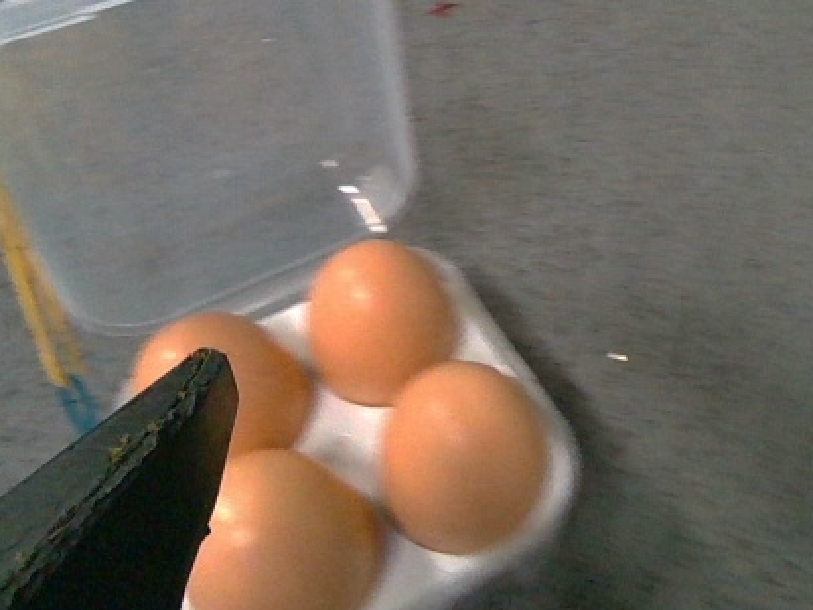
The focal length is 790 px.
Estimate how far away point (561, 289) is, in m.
0.279
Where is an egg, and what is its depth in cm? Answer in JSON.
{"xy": [464, 435], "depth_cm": 17.7}
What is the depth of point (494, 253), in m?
0.294
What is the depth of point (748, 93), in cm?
35.4
